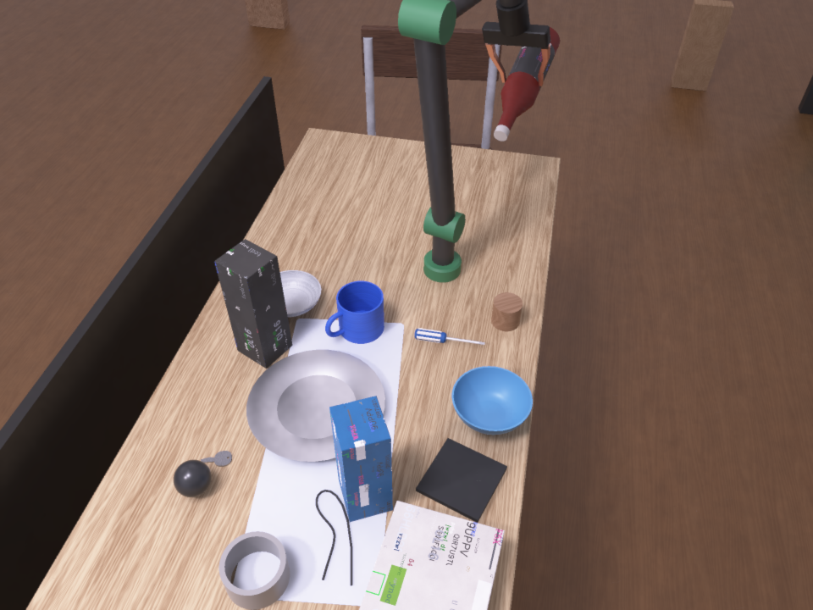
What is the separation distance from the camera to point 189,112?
336.9 centimetres

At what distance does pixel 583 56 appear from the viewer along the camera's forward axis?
3.785m

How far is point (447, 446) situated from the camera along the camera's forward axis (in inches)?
44.94

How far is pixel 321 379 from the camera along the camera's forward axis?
1243mm

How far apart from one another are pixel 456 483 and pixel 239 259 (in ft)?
1.634

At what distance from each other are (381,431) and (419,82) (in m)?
0.526

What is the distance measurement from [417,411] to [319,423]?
16.8 cm

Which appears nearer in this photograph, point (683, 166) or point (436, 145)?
point (436, 145)

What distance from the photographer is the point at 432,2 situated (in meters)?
0.960

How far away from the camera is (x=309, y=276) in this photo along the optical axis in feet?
4.580

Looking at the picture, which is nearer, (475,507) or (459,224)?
(475,507)

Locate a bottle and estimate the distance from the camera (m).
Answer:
[522, 85], 1.484 m

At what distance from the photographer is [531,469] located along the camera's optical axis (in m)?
1.997

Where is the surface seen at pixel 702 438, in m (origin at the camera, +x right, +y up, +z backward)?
(0.875, -0.395, -2.072)

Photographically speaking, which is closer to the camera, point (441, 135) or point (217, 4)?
point (441, 135)

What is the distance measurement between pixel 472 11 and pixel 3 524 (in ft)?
12.821

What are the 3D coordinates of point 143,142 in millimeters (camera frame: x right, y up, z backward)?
(-1194, 736, -3181)

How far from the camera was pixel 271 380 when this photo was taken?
123.1 centimetres
